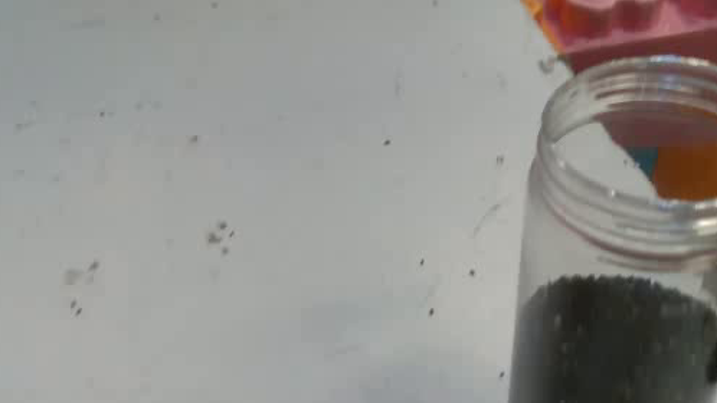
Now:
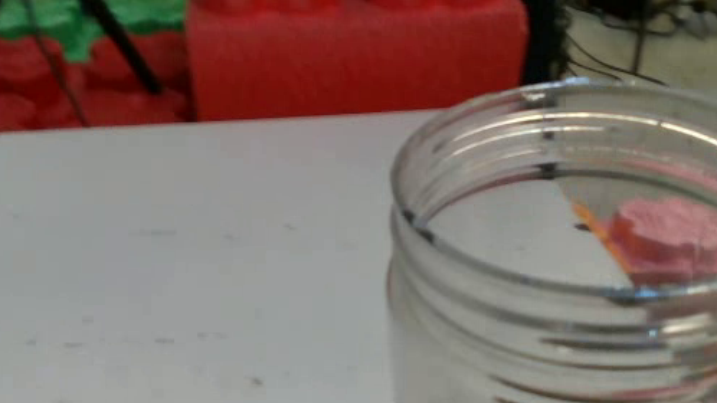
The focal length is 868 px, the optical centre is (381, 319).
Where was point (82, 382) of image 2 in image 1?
[35, 155]
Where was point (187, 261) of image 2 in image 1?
[118, 45]
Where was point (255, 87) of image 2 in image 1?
out of view
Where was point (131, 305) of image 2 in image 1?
[70, 88]
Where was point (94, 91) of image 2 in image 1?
out of view
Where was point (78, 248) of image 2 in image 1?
[13, 44]
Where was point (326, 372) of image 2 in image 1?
[257, 125]
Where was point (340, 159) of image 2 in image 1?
out of view
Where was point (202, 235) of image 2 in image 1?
[129, 21]
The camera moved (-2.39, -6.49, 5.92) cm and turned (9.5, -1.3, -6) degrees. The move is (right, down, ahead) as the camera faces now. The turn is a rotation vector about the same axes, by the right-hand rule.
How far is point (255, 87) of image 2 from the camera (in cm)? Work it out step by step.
Match in image 1: out of view, so can't triangulate
Depth by eye ≈ 77.4 cm
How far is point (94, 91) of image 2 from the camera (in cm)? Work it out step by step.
Match in image 1: out of view, so can't triangulate
Depth by eye ≈ 92.1 cm
